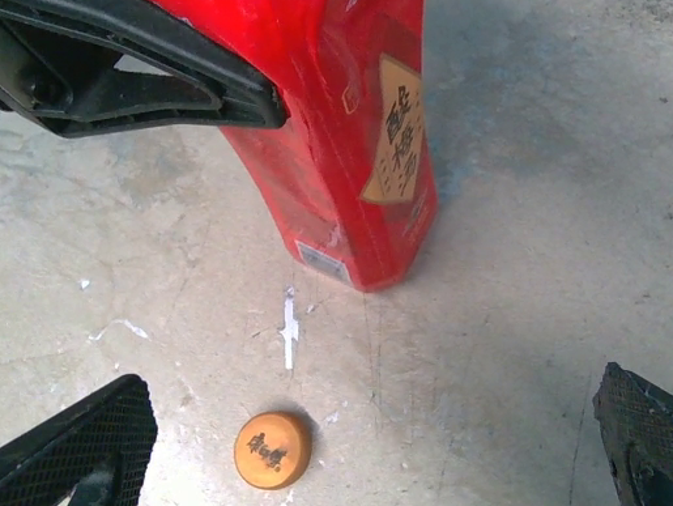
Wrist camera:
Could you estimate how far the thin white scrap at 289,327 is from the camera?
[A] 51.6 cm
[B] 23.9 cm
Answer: B
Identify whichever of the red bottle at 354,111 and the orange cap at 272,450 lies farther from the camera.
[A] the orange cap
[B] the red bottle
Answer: A
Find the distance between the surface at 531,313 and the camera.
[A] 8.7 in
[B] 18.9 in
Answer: A
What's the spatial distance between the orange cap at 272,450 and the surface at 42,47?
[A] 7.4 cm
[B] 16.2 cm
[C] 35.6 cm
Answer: B
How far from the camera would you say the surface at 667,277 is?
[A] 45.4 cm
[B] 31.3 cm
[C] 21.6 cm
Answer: C
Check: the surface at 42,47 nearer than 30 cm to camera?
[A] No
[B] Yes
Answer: B
